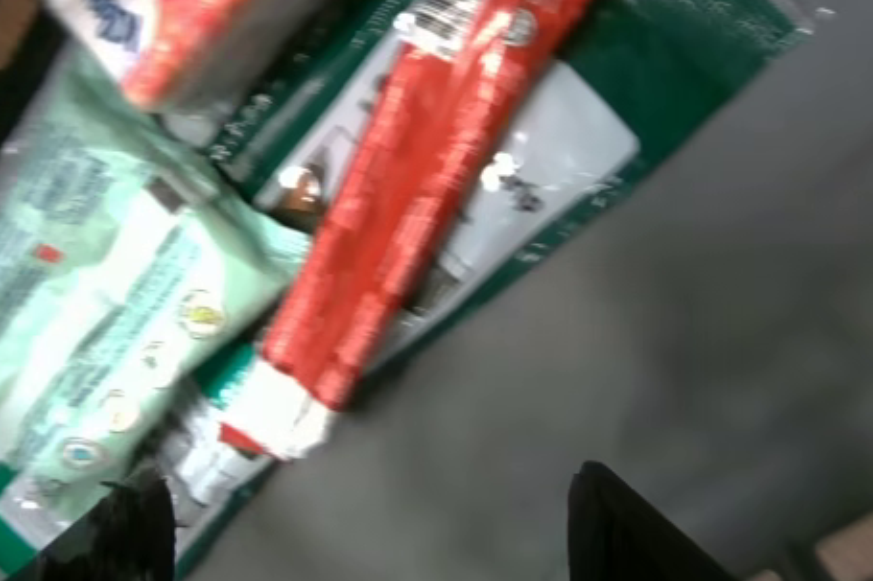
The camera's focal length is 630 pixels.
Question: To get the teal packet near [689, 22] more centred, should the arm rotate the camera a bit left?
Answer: no

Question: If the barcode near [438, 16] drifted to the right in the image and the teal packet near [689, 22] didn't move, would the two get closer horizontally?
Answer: yes

